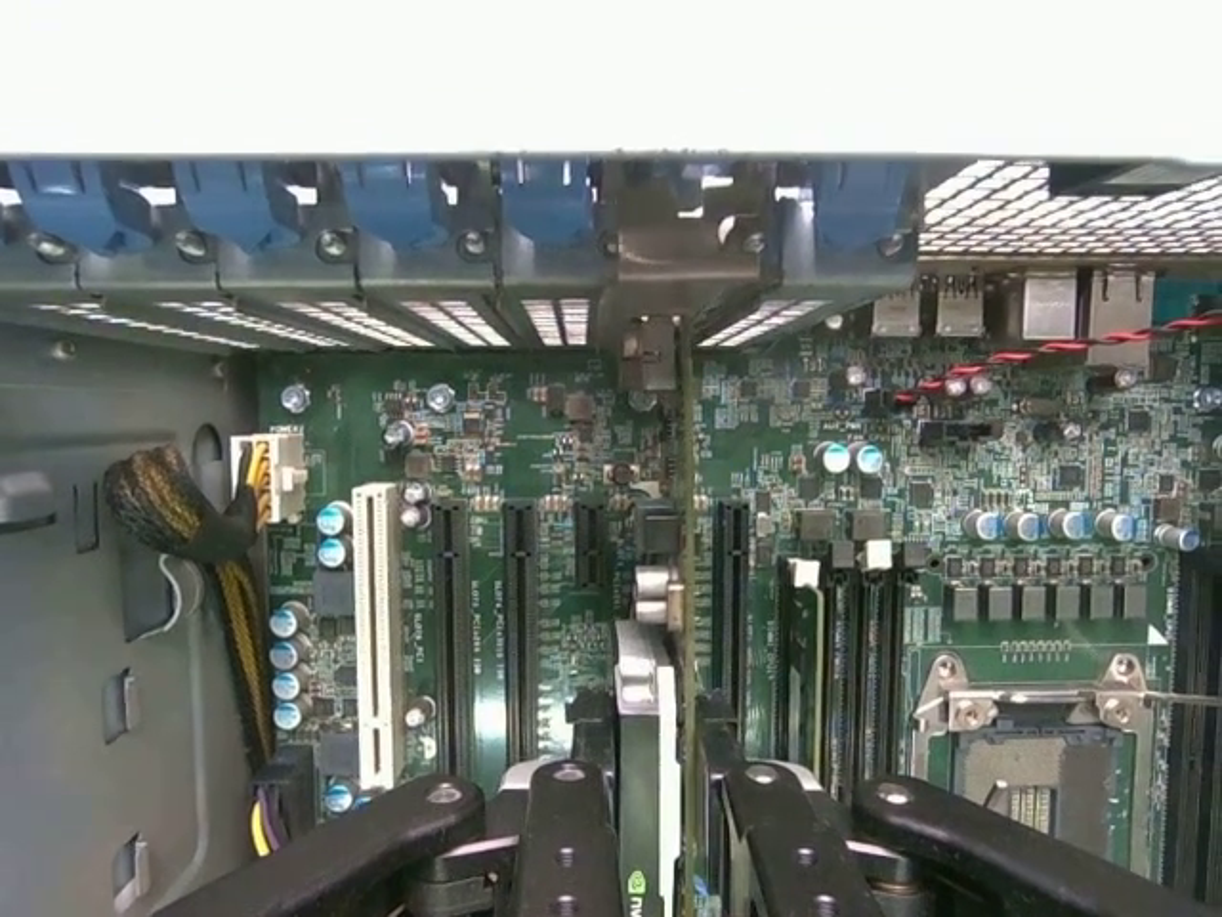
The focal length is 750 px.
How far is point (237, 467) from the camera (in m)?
0.19
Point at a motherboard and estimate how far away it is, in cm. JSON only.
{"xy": [936, 581], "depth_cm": 22.7}
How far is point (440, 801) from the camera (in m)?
0.10
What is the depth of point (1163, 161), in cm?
7.2
